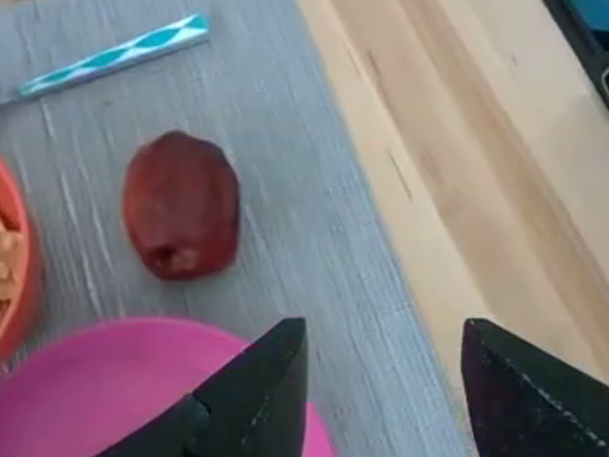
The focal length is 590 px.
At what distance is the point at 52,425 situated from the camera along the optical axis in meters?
0.309

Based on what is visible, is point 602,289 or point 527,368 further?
point 602,289

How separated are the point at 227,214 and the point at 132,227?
4.7 centimetres

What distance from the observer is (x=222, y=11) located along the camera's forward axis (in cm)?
39.8

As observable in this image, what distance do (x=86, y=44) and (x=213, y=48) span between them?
0.079 m

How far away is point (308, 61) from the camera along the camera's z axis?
390 millimetres

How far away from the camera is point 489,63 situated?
39.7 centimetres

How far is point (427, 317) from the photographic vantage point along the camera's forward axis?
0.344 meters

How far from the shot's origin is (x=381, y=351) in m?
0.337

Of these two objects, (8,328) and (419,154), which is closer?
(8,328)

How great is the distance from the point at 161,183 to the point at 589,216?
26.2 cm

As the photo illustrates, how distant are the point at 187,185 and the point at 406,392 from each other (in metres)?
0.166

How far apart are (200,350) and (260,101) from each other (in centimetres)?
16.1

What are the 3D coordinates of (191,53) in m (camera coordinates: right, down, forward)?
(-0.073, -0.112, 0.387)

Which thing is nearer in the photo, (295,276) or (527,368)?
(527,368)

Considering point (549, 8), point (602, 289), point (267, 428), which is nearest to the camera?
point (267, 428)

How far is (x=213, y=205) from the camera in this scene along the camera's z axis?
29.7 cm

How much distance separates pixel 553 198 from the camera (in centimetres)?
37.0

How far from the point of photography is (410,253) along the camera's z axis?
0.355m

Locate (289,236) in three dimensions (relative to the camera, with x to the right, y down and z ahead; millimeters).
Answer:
(-8, 5, 354)

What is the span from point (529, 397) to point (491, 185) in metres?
0.312

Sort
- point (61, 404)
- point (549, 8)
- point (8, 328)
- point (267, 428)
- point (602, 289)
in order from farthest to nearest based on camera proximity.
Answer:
point (549, 8)
point (602, 289)
point (61, 404)
point (8, 328)
point (267, 428)

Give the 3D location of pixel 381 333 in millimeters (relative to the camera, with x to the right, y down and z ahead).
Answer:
(45, 61, 340)
